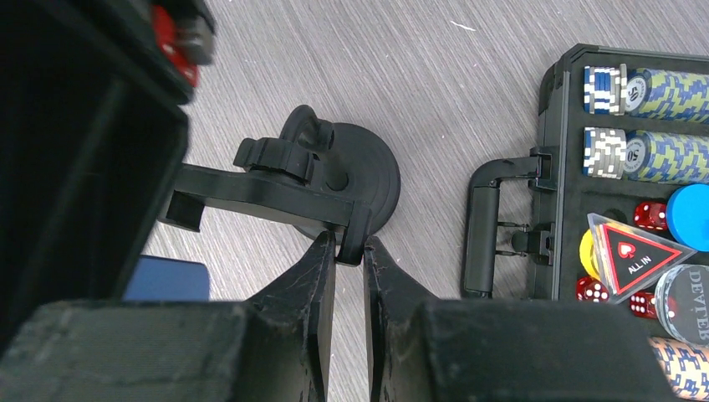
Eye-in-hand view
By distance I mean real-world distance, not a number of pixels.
| line length the spot at <313, 29> to the spot at <266, 107> | 9.2 cm |
| estimated depth of the spot at <89, 366> | 3.1 cm |
| distance camera to the spot at <266, 107> | 35.0 cm |
| greater camera distance (the spot at <609, 40>, the spot at <678, 213>) | the spot at <609, 40> |
